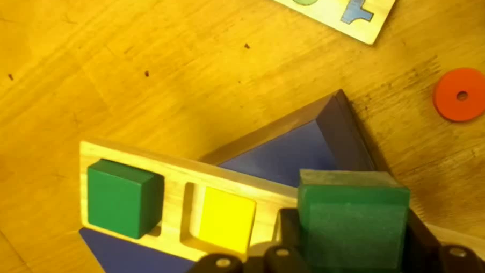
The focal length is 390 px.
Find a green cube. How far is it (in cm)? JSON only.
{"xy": [125, 188], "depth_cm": 19.8}
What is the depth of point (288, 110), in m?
0.315
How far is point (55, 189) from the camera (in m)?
0.402
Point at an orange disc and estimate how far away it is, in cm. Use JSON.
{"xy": [461, 97], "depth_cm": 27.6}
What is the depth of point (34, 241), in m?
0.435
